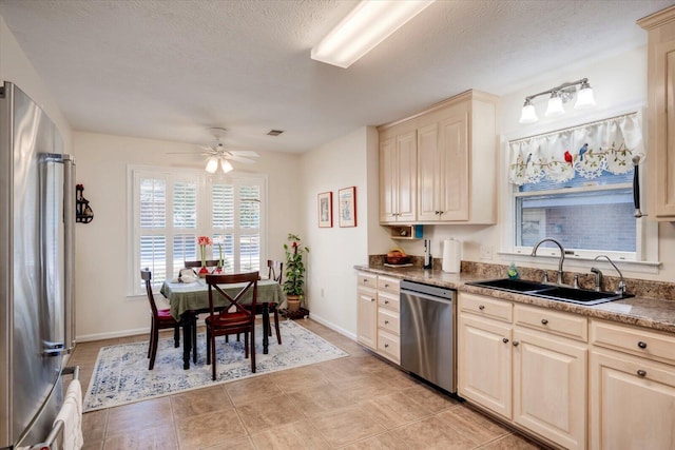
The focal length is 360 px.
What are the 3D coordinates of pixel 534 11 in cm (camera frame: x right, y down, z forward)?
(107, -116, 197)

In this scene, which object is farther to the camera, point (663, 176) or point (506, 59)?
point (506, 59)

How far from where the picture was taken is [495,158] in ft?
10.7

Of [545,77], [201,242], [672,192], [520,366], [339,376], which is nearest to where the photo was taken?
[672,192]

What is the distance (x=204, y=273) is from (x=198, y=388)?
141cm

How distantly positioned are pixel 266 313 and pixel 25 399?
2812 millimetres

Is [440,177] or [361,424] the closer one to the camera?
[361,424]

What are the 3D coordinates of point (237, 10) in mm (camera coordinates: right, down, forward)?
(-539, -1163, 1964)

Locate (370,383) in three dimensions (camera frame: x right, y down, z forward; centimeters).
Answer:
(30, 142, 325)

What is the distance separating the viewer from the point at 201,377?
336cm

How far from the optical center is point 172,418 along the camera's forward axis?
8.77ft

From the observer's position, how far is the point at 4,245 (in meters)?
1.08

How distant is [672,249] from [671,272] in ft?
0.46

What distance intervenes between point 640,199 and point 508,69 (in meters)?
1.26

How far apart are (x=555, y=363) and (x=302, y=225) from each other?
4.27 meters

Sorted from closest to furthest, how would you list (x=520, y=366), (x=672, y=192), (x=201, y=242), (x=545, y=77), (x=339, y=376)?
1. (x=672, y=192)
2. (x=520, y=366)
3. (x=545, y=77)
4. (x=339, y=376)
5. (x=201, y=242)

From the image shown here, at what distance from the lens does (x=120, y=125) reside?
4191 millimetres

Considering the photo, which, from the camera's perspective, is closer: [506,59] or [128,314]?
[506,59]

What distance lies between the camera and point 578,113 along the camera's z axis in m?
2.69

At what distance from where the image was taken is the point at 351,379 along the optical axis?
332cm

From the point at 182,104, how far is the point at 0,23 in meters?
1.50

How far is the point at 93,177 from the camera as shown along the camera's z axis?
452cm

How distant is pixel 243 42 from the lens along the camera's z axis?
90.8 inches
